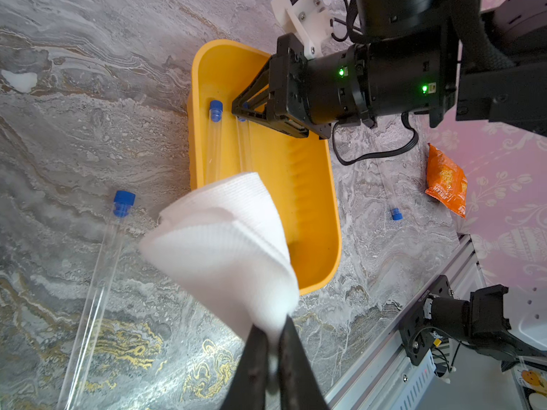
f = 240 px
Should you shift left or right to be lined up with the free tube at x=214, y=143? Left
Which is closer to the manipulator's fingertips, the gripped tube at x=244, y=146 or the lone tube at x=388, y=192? The gripped tube
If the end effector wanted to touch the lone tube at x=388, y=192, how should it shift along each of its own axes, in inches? Right 8.9 in, down 5.1 in, forward 14.2 in
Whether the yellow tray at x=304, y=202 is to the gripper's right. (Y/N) Y
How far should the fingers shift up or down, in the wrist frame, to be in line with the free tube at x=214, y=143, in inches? Up 0.4 in
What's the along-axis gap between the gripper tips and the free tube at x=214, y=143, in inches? Approx. 8.1 in
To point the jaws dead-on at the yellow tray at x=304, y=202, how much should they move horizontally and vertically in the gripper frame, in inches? Right 1.6 in, down 2.8 in
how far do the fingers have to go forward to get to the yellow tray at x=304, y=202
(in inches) Approx. 8.5 in
